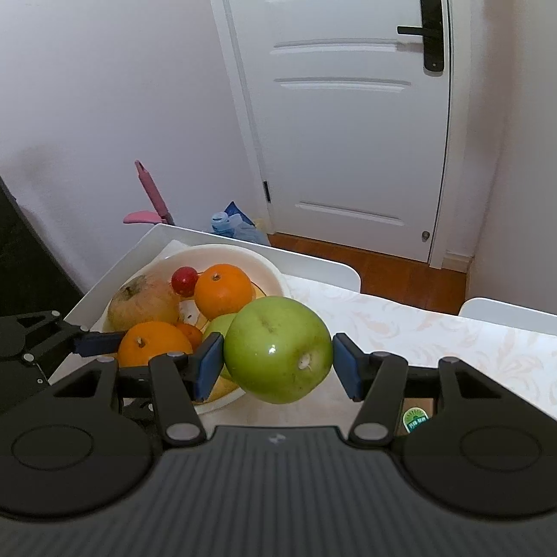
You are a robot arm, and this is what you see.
- Must the small red tomato @ (184, 279) go left or right to be in the horizontal centre of the picture?
- right
- So to get the small red tomato @ (184, 279) to the green apple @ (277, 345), are we moving it closer to the camera or farther from the camera?
- closer
- Find the small red tomato @ (184, 279) in the image. Is the green apple to the right or left of it?
- right
- Is the green apple wider than 0.89 inches across? Write 1 for yes and 0 for no.
- 1
